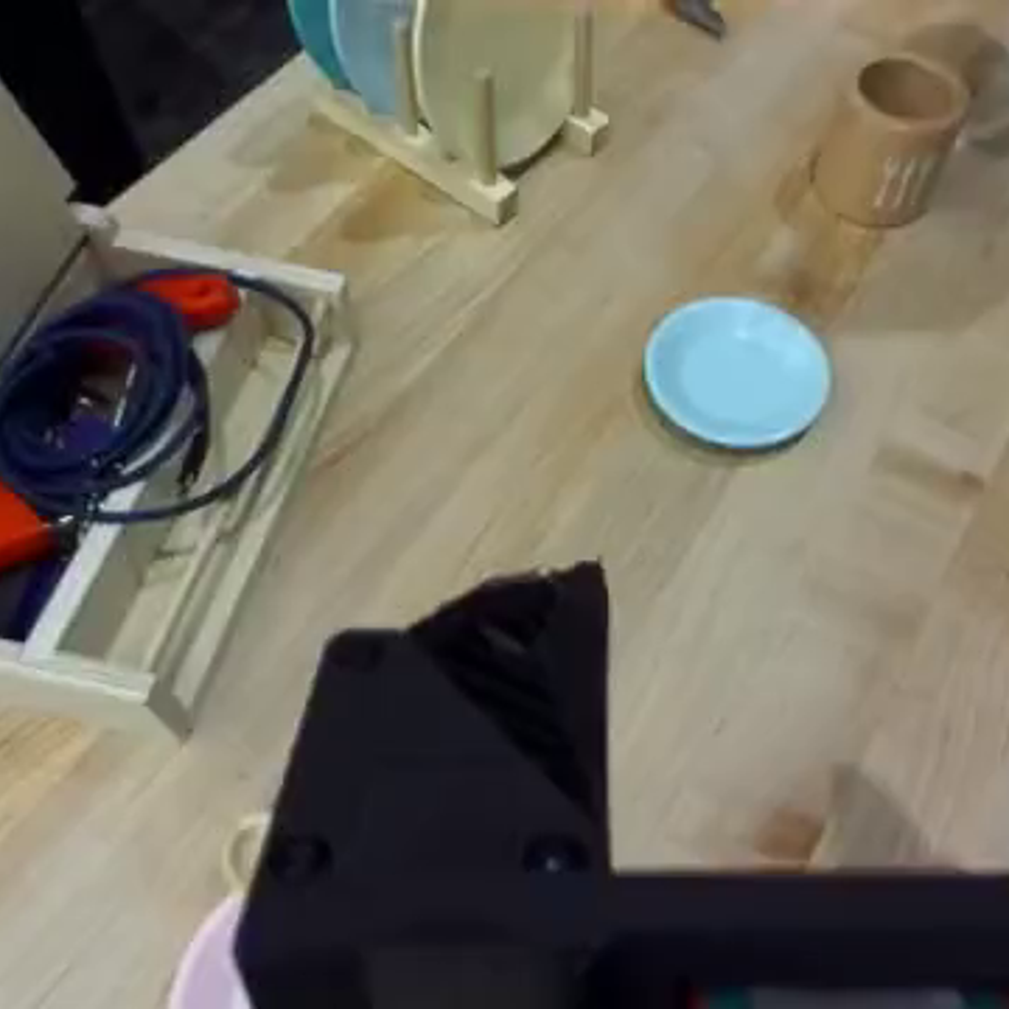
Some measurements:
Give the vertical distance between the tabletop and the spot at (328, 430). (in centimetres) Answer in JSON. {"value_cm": 0.0}
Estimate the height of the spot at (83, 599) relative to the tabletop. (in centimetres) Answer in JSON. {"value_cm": 4.0}
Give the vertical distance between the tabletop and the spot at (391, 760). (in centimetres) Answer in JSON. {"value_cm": 25.1}
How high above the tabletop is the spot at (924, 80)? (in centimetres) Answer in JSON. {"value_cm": 5.2}
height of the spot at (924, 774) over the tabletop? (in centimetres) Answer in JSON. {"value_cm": 0.0}
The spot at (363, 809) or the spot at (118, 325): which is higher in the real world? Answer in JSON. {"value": "spot at (363, 809)"}
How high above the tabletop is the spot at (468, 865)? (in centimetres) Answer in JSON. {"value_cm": 25.9}
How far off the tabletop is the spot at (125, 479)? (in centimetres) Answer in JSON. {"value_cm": 4.4}
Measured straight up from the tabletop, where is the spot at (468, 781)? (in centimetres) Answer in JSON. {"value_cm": 25.4}
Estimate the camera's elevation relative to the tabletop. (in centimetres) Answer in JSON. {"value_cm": 34.8}
